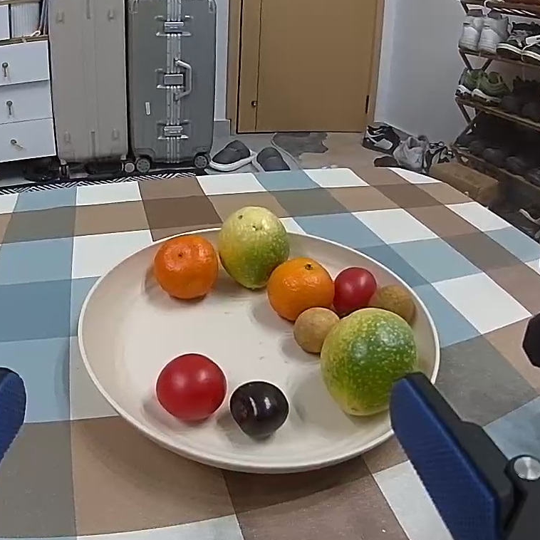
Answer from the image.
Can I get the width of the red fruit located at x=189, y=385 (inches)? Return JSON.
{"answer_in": 1.2}
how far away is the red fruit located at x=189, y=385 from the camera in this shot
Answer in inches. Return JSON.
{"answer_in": 7.4}
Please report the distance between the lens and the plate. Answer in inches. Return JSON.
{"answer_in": 9.9}
